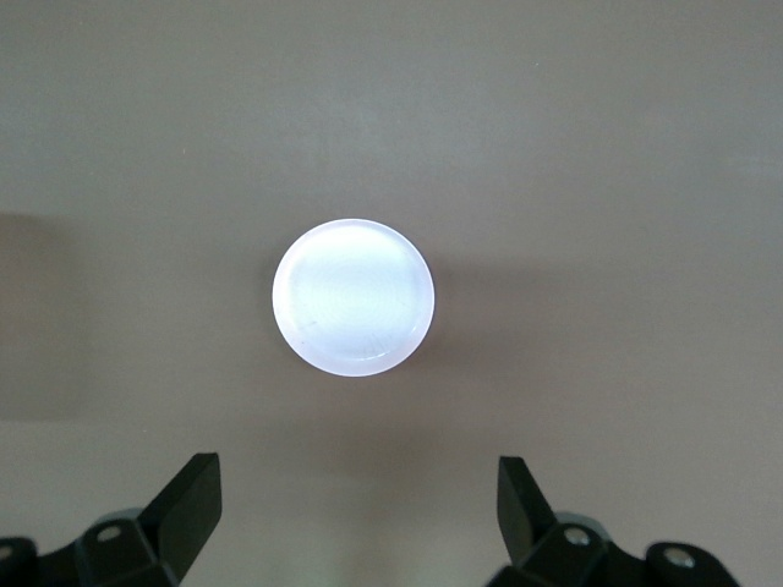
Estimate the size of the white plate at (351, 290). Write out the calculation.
Actual size ~ 18.5 cm
Edge pixels: (273, 297), (433, 297)
Apparent size = 433 - 273 = 160 px
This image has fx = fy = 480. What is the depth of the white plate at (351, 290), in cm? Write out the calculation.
Distance from the camera = focal length * actual size / apparent size = 480 * 18.5 / 160 = 55.5 cm
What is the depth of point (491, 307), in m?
0.563
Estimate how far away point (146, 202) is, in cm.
53.8
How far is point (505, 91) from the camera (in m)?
0.515
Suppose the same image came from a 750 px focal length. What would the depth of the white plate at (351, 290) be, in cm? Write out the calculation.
Distance from the camera = focal length * actual size / apparent size = 750 * 18.5 / 160 = 86.7 cm
